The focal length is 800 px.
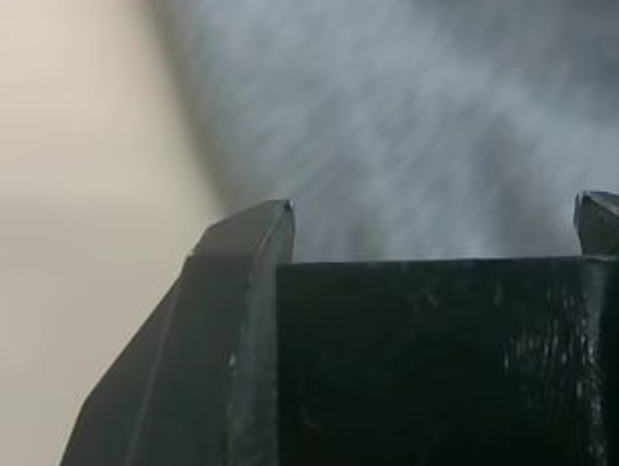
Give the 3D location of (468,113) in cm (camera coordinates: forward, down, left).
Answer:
(18.4, -2.8, -3.8)

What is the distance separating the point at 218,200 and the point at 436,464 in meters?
0.115

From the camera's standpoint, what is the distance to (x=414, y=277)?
80 mm

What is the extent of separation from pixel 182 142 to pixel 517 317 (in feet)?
0.415

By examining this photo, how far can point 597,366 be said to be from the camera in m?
0.076

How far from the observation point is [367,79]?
0.189m

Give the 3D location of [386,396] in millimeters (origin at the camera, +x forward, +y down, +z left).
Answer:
(79, 16, -8)

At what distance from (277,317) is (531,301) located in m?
0.025

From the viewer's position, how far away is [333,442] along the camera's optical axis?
80 millimetres

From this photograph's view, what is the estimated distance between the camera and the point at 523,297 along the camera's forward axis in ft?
0.255

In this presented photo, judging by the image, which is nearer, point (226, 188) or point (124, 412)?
point (124, 412)

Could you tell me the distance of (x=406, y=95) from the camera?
187mm

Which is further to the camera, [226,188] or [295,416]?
[226,188]

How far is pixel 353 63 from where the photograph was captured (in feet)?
0.627

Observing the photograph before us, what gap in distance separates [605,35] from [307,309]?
5.89 inches

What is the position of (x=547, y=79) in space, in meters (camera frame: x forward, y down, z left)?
(0.194, -0.038, -0.059)

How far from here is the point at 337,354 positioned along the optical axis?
81 millimetres

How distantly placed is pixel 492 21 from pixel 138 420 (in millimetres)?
168

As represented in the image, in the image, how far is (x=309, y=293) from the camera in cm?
8.2

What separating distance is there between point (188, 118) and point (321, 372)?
12.4cm
